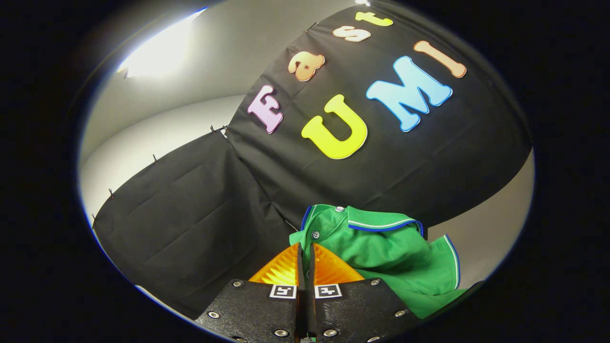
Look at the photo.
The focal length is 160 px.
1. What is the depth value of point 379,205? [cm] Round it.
I'd estimate 75 centimeters.
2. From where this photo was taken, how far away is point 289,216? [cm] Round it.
Estimated at 94 centimeters.
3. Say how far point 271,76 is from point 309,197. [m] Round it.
Approximately 0.94 meters.
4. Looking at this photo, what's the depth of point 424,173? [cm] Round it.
It's roughly 59 centimeters from the lens.
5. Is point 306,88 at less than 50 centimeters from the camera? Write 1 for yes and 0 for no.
0
